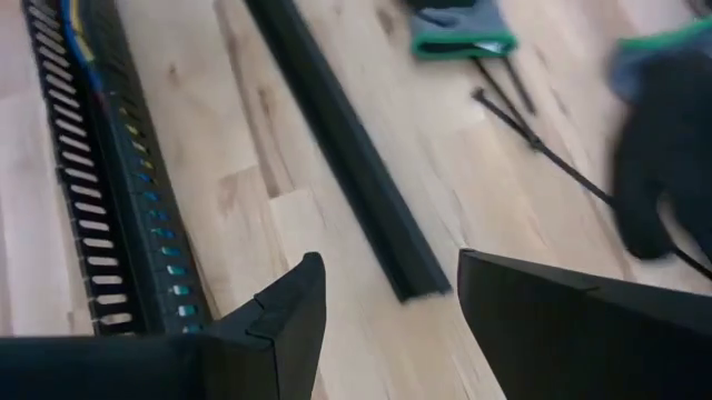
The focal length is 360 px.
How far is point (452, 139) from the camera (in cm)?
27.3
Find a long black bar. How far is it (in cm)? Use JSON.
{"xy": [404, 253], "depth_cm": 25.8}
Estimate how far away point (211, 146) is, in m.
0.295
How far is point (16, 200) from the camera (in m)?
0.303
